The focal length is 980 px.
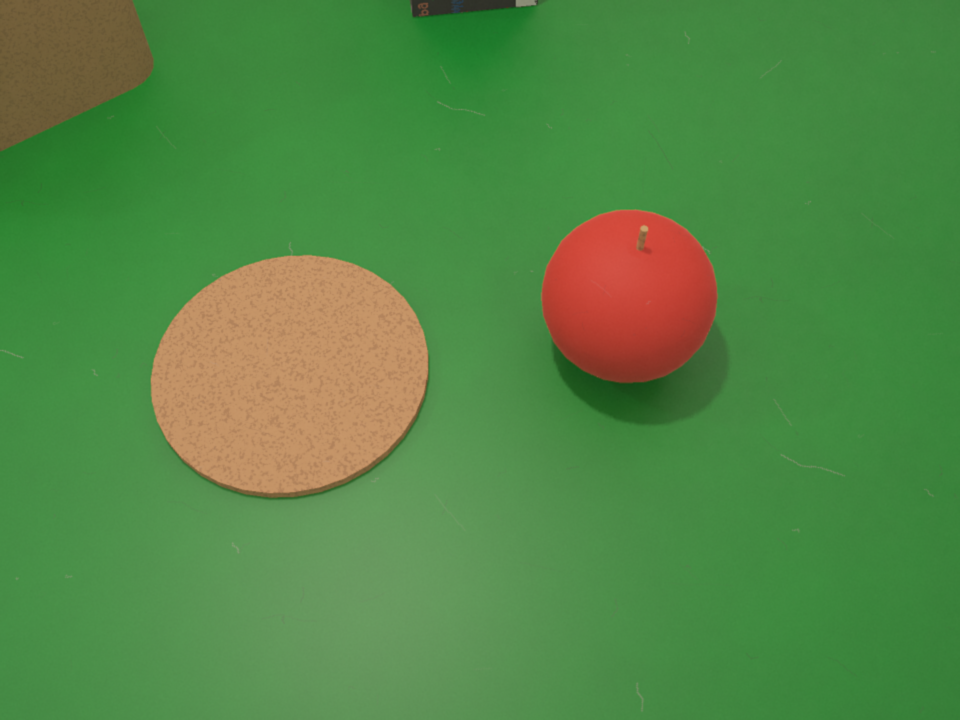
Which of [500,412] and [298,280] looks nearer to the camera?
[500,412]

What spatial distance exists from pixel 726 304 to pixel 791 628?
128mm

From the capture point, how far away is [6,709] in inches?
12.00

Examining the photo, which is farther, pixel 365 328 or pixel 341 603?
pixel 365 328

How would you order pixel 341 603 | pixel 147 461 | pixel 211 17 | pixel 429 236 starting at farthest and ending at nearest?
pixel 211 17 > pixel 429 236 > pixel 147 461 > pixel 341 603

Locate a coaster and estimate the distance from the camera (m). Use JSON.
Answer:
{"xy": [290, 376], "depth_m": 0.362}

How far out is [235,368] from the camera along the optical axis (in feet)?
1.195

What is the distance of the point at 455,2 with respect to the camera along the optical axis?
0.466 m

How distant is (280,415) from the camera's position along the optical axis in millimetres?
354

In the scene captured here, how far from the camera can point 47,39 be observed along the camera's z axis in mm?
401

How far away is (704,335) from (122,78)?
0.927ft

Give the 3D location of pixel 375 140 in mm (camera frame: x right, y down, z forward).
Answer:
(-46, -96, 429)

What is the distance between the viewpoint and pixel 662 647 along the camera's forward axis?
316 millimetres

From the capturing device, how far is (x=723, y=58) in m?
0.457

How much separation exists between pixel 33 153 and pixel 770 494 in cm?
33.5

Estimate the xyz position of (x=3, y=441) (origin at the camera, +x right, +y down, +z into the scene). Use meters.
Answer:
(-0.172, 0.029, 0.353)

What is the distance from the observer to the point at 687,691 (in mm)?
309

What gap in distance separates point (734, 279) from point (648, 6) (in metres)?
0.164
